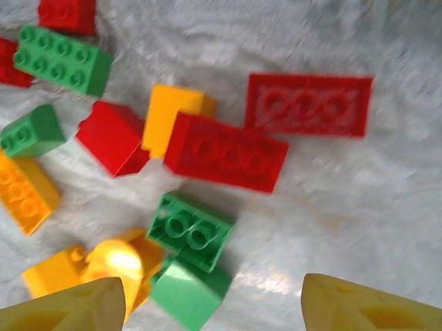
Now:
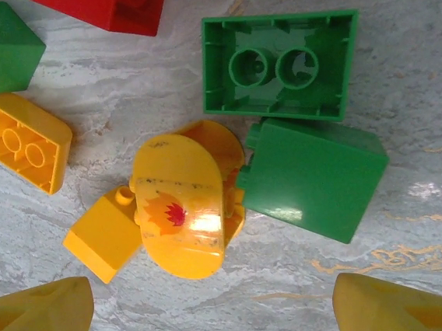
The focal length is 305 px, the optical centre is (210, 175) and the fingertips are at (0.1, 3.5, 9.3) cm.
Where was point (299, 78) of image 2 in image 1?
[197, 244]
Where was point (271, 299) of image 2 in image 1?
out of view
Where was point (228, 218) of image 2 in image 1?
[138, 297]
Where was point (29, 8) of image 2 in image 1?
[66, 115]
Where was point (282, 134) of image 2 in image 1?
[180, 269]
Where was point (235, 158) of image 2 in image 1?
[156, 261]
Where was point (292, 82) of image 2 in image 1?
[193, 244]
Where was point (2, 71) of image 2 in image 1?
[33, 149]
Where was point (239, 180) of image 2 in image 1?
[151, 281]
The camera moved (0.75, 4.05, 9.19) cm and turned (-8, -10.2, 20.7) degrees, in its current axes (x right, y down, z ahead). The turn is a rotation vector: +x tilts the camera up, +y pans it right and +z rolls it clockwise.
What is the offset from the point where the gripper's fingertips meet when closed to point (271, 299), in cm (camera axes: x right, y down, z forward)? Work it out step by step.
In image 1: out of view, so can't triangulate
Estimated depth ≈ 15.7 cm
Right of the camera = (x - centre x) · depth / focal length = (271 - 210) · 15.7 / 305 = 3.1 cm
Down from the camera = (y - centre y) · depth / focal length = (299 - 175) · 15.7 / 305 = 6.4 cm
From the fingertips = (right, down, depth) - fingertips = (3.1, 6.4, 15.7) - (0.1, 3.5, 9.3) = (3.0, 2.9, 6.4) cm
Between the fingers? no
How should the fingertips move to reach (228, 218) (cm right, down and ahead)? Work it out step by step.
In image 1: (138, 297)
Lens distortion: small
Corrected for the turn = (138, 297) rotated by (8, 10.2, -20.7) degrees = (232, 256)
Shift in y = 256 - 218 = 38 px
Pixels from centre = 256 - 175 = 81 px
Depth = (focal length · move down - pixels from centre · move ahead) / shift = (305 · 4.05 - 81 · 9.19) / 38 = (1235.25 - 744.39) / 38 = 490.86 / 38 = 12.9 cm
Right of the camera = (x - centre x) · depth / focal length = (228 - 210) · 12.9 / 305 = 0.8 cm
Down from the camera = (y - centre y) · depth / focal length = (218 - 175) · 12.9 / 305 = 1.8 cm
From the fingertips = (right, down, depth) - fingertips = (0.8, 1.8, 12.9) - (0.1, 3.5, 9.3) = (0.7, -1.7, 3.6) cm
Between the fingers? no
